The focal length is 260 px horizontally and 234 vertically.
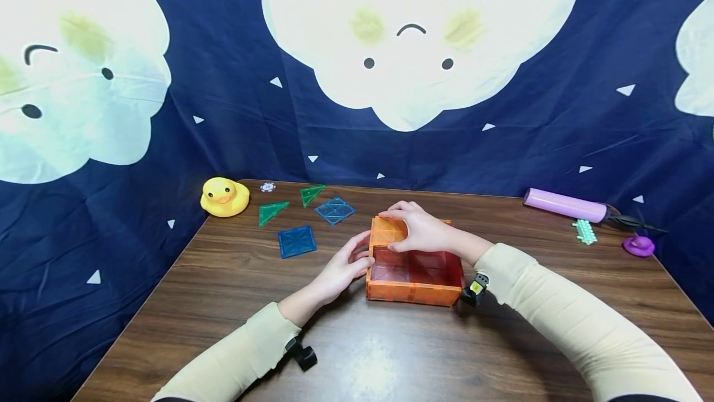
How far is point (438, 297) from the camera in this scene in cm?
45.4

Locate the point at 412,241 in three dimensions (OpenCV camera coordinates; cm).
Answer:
(7.8, 7.6, 44.1)

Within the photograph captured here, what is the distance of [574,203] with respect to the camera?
0.614 metres

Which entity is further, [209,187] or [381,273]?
[209,187]

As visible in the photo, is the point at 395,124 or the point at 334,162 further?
the point at 334,162

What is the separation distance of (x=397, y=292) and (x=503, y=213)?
1.264 feet

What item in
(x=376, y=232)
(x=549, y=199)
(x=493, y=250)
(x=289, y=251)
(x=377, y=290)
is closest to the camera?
(x=493, y=250)

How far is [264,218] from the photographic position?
2.079ft

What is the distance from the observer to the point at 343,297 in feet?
1.612

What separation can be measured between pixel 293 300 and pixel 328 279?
62 millimetres

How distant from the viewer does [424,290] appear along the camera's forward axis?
1.433 feet

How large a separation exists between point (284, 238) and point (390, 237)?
0.246 m

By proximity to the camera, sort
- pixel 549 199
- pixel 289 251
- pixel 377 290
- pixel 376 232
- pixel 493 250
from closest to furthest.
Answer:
pixel 493 250, pixel 377 290, pixel 376 232, pixel 289 251, pixel 549 199

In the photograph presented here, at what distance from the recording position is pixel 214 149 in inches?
25.67

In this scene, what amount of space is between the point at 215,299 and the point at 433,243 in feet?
1.360

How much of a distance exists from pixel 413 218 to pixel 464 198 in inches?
12.38

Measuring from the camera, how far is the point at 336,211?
2.128ft

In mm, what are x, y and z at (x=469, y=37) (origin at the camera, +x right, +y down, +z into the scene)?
(162, -283, 413)

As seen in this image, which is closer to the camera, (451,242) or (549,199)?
(451,242)

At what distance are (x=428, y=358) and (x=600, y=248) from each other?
1.528ft

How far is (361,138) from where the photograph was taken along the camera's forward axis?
0.587 meters

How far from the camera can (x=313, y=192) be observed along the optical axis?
0.704m

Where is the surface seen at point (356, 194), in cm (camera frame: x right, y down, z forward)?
(-2.5, -1.7, 70.0)
